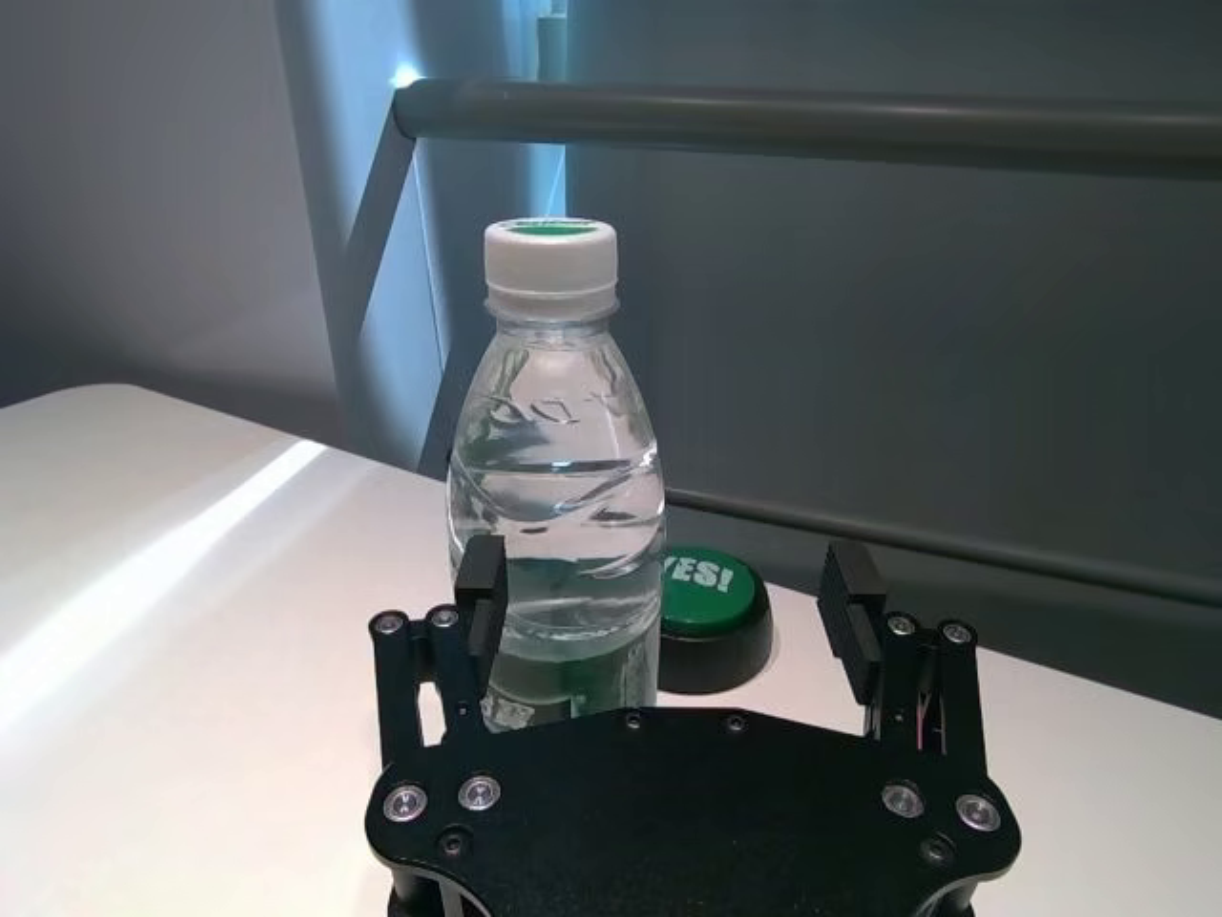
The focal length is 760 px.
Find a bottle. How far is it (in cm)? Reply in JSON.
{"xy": [554, 457], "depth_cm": 17.1}
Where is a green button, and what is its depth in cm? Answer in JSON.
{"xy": [707, 583], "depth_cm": 36.3}
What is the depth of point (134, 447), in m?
0.563
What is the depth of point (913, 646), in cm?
14.4
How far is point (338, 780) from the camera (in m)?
0.305
